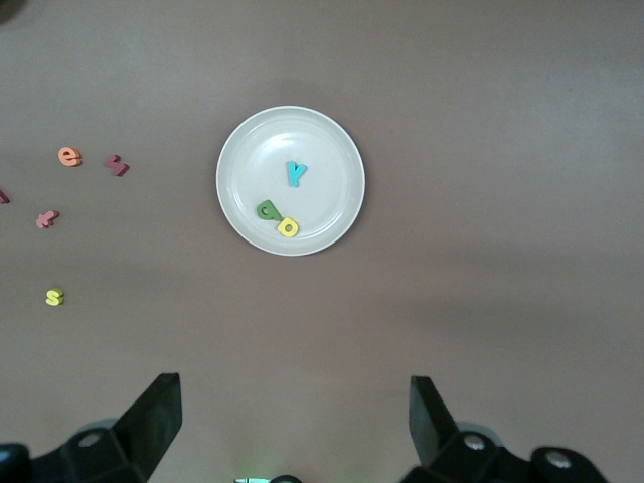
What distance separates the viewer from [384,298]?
1.897 feet

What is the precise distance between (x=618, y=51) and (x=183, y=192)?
1.975 ft

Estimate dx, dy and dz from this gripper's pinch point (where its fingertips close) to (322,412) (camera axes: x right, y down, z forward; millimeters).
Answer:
(8, 214, 465)

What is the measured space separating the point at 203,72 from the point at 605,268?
0.625 metres

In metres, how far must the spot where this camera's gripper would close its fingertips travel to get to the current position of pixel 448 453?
0.076

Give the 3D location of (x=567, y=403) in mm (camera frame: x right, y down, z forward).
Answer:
(382, 252, 607)

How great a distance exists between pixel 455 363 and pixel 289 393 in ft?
0.871

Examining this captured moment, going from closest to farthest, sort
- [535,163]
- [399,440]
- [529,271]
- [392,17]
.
[392,17]
[535,163]
[529,271]
[399,440]

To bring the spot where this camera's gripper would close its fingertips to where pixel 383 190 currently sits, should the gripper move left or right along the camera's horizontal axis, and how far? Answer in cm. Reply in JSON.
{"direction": "right", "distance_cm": 9.3}

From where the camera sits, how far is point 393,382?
0.610 metres

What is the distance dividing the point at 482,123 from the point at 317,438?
1.791 feet

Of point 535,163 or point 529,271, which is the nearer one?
point 535,163

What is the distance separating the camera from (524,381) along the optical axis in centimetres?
60.1

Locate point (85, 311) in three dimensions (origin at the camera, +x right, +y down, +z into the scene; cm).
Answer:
(-37.5, 10.7, 60.4)

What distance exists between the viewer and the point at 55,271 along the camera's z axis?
0.590 m

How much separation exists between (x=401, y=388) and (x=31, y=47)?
0.716 metres

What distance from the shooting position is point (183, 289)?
58.9 cm

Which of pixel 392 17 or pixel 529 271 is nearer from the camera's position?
pixel 392 17

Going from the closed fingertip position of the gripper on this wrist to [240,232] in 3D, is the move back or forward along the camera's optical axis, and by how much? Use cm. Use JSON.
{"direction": "forward", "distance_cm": 37.4}

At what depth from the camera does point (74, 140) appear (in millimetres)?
542

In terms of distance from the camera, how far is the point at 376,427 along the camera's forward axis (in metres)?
0.631

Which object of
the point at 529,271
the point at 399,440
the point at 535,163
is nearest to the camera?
the point at 535,163

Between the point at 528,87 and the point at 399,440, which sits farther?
the point at 399,440

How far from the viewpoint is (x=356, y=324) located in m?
0.590

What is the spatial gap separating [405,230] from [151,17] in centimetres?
44.1

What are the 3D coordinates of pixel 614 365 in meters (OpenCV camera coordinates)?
(0.444, 0.188, 0.591)

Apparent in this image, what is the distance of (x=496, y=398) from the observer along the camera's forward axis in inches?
24.02
